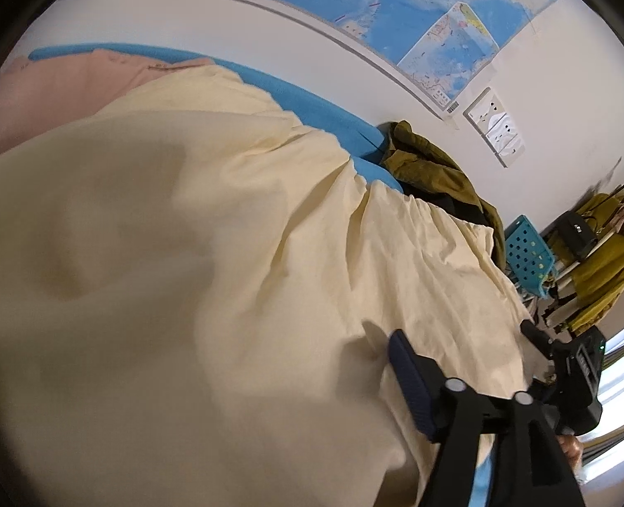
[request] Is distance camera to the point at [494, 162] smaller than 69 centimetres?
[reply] Yes.
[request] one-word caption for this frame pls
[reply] Laundry
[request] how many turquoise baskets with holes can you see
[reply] just one
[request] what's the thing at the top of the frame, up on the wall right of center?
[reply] It's a map, mostly blue, stuck on the white wall.
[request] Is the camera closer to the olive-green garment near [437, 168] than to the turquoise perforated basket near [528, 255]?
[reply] Yes.
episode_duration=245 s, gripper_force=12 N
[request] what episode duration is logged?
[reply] The logged episode duration is 245 s.
